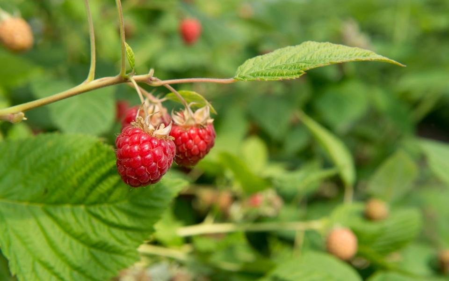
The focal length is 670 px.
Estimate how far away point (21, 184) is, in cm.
26.2
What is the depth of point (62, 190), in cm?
26.0
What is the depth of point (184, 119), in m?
0.253
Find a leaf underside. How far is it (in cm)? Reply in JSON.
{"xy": [302, 61], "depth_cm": 22.5}
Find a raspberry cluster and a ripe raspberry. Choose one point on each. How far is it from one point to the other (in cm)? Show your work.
Raspberry cluster: at (161, 143), depth ≈ 23.0 cm
Ripe raspberry: at (143, 153), depth ≈ 22.2 cm
Gap in the image plane ≈ 0.6 cm
Depth gap = 23.0 - 22.2 = 0.8 cm
Total distance = sqrt(gap in the image plane^2 + depth gap^2) = sqrt(0.6^2 + 0.8^2) = 1.0 cm
